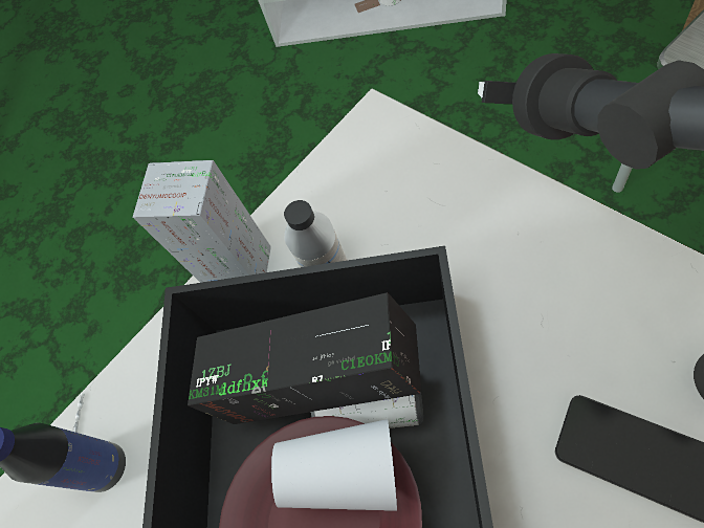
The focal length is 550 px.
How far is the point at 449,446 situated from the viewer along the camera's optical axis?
577mm

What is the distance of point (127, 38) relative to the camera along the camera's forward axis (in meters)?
2.216

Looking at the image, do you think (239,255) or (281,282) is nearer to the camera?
(281,282)

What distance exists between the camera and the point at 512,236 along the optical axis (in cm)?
67.5

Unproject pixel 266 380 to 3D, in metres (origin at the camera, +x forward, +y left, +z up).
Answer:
(0.492, 0.076, -0.104)

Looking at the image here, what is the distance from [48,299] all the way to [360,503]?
157.6cm

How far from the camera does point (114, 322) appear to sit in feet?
5.343

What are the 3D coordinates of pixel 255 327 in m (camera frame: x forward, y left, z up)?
(0.528, 0.093, -0.061)

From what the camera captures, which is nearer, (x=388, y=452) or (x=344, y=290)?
(x=388, y=452)

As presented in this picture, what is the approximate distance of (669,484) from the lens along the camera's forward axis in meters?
0.520

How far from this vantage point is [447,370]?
0.613 metres

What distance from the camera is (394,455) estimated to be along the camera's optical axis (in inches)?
20.29

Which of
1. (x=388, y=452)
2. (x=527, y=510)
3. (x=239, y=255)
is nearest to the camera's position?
(x=388, y=452)

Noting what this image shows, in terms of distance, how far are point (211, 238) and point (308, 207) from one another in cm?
10.8

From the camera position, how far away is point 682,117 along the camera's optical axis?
36.9cm

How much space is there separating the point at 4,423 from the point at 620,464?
1.614 m

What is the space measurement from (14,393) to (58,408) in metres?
0.160
